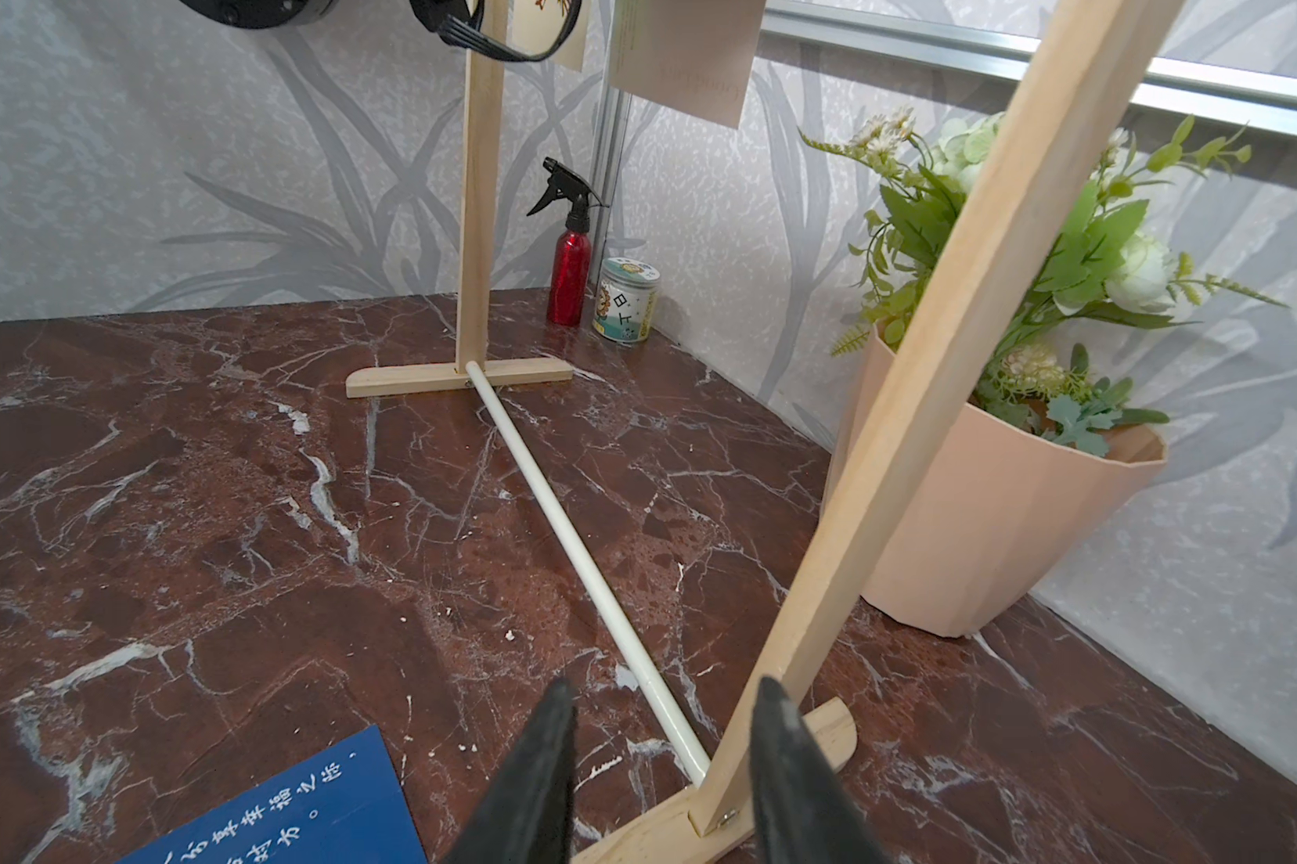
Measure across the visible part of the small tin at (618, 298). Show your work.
Actual span ~ 7.8 cm
Opposite edges: (597, 295), (655, 305)
Apparent span = sqrt((655 - 597)**2 + (305 - 295)**2) = 59 px
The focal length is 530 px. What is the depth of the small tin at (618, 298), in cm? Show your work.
Distance = focal length * actual span / apparent span = 530 * 7.8 / 59 = 70.1 cm
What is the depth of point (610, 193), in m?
0.86
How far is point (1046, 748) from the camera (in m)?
0.36
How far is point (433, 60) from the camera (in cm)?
63.5
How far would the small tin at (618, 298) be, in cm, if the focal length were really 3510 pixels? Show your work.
Distance = focal length * actual span / apparent span = 3510 * 7.8 / 59 = 464.0 cm
